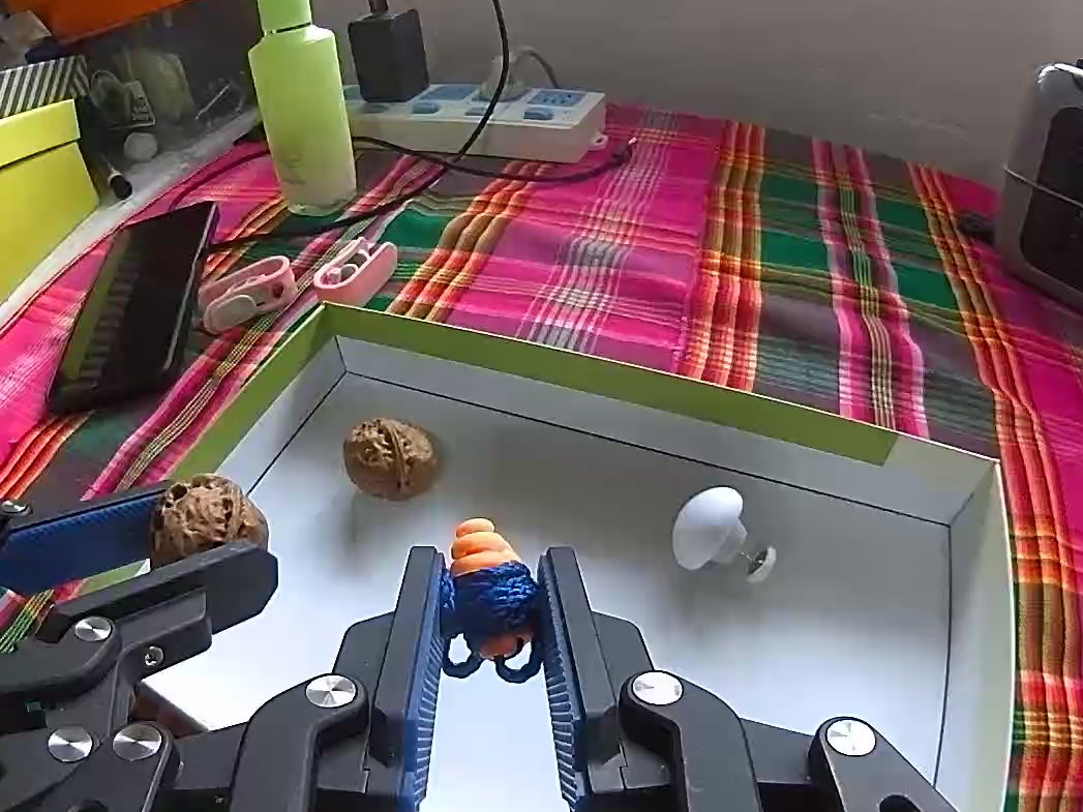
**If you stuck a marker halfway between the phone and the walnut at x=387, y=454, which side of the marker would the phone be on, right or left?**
left

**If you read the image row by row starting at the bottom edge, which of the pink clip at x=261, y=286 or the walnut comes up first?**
the walnut

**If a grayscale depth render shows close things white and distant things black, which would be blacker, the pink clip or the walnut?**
the pink clip

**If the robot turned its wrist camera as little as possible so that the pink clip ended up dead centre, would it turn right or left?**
left

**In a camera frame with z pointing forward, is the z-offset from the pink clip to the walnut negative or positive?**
negative

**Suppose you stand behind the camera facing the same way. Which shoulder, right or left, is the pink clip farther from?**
right

